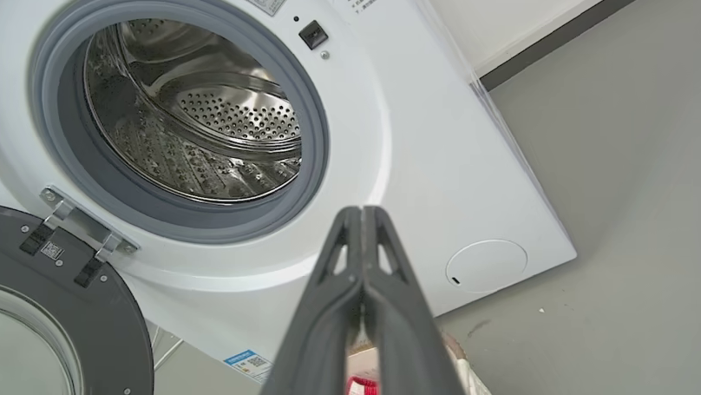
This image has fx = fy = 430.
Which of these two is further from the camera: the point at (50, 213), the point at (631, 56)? The point at (631, 56).
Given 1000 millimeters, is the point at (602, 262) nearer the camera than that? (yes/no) Yes.
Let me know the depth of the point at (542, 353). Roughly 575 millimeters.
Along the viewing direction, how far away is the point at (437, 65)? Roughly 422 millimeters.
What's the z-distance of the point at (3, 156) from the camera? Roughly 527 millimeters.
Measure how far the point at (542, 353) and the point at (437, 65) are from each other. Roughly 414 millimeters.
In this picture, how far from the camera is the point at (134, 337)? Roughly 585 millimeters.
